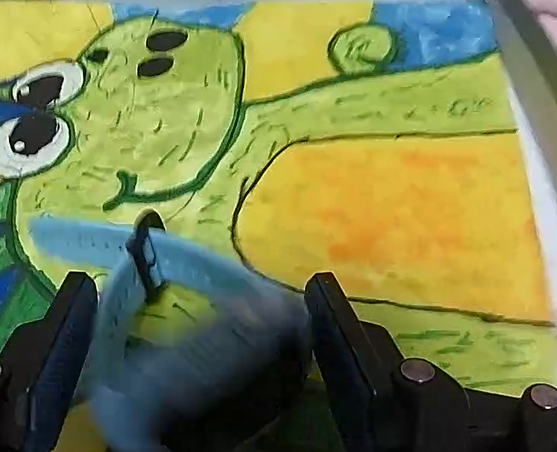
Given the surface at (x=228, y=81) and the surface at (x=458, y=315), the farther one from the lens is the surface at (x=228, y=81).
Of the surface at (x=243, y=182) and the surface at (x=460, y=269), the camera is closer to the surface at (x=460, y=269).
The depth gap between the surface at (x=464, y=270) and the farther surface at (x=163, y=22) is 0.09 metres.
